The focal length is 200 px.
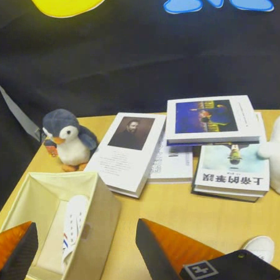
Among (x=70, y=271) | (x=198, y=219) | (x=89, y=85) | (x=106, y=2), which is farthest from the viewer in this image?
(x=89, y=85)

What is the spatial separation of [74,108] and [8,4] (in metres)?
0.634

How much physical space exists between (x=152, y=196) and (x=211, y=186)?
160 millimetres

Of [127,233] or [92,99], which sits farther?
[92,99]

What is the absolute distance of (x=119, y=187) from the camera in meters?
0.456

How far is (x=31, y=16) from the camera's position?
535 mm

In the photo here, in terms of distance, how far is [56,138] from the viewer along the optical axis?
50.4 centimetres

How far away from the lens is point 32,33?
59.8 centimetres

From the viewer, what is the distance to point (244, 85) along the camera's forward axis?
642 mm

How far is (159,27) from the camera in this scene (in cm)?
54.9

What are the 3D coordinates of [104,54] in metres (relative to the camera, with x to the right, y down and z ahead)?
(-0.109, -0.357, 0.661)

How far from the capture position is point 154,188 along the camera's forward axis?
0.514 meters

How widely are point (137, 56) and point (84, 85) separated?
278 mm

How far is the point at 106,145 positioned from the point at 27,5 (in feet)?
2.174

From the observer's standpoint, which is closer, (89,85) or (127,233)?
(127,233)

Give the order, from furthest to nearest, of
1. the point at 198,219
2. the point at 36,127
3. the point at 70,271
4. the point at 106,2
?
1. the point at 36,127
2. the point at 106,2
3. the point at 198,219
4. the point at 70,271

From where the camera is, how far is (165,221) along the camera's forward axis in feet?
1.435

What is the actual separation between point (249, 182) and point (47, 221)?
1.656ft

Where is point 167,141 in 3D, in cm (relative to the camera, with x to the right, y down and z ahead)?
(7.1, 0.3, 51.3)

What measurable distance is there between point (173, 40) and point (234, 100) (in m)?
0.287

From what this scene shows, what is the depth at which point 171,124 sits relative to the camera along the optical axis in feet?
1.718

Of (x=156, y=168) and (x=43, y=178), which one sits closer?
(x=43, y=178)

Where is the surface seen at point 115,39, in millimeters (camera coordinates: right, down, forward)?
(-61, -396, 606)
